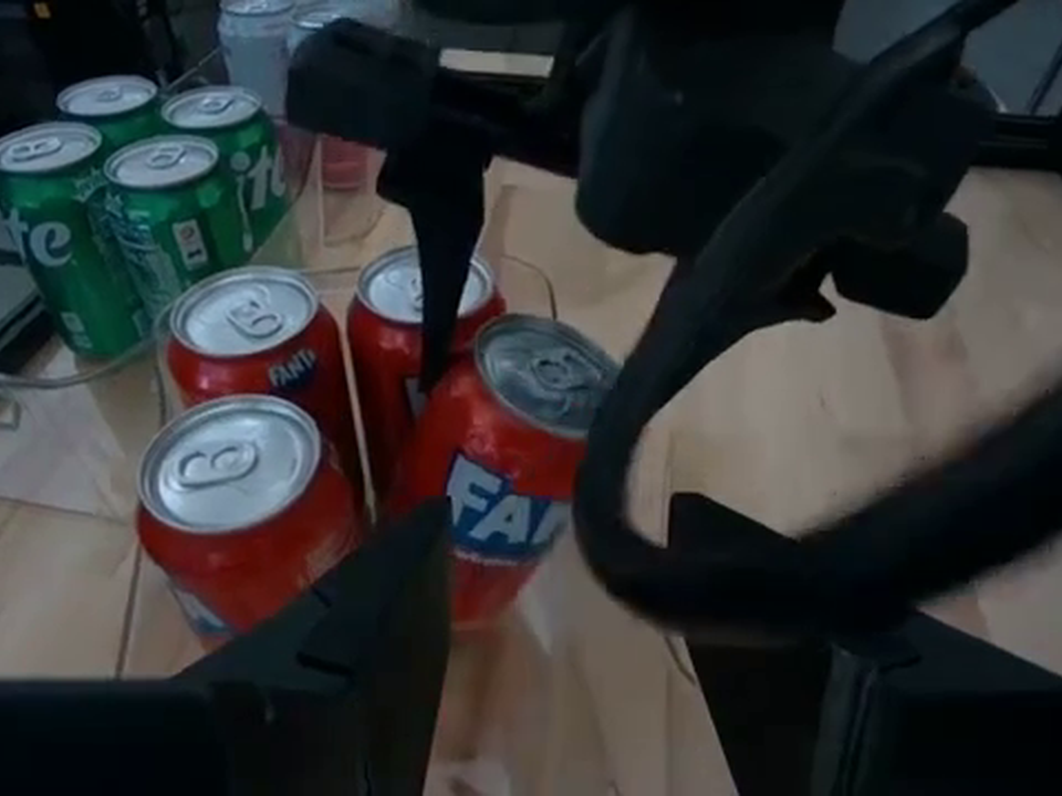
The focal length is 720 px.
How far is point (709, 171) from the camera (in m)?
0.13
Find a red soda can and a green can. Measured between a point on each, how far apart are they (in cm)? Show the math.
Red soda can: at (386, 308), depth ≈ 25.8 cm
Green can: at (47, 177), depth ≈ 35.0 cm
Offset in the image plane ≈ 19.6 cm
Depth offset = 35.0 − 25.8 = 9.2 cm
Distance = √(offset in the image plane² + depth offset²) = √(19.6² + 9.2²) = 21.7 cm
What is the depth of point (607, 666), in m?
0.30
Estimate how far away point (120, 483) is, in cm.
37.1
